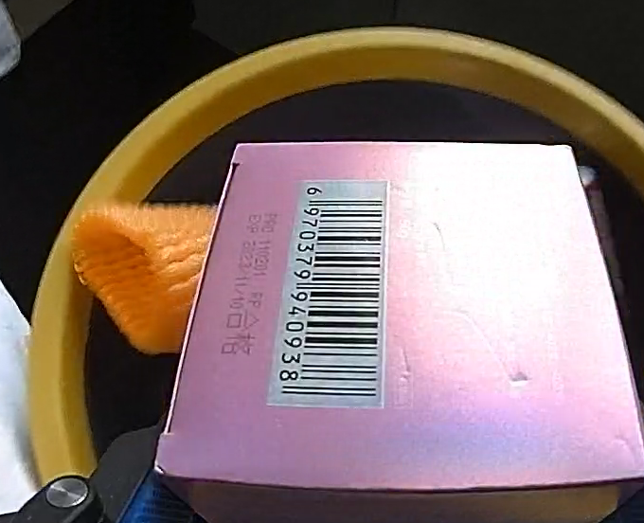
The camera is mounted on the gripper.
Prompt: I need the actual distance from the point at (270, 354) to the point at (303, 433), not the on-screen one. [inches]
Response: Approximately 0.6 in

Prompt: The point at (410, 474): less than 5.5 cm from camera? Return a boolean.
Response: False

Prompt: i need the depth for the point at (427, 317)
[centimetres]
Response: Approximately 9.7 cm

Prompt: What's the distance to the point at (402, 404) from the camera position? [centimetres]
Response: Approximately 8.8 cm

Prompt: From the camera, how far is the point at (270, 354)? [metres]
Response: Approximately 0.097 m

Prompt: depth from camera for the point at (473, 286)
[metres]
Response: Approximately 0.099 m

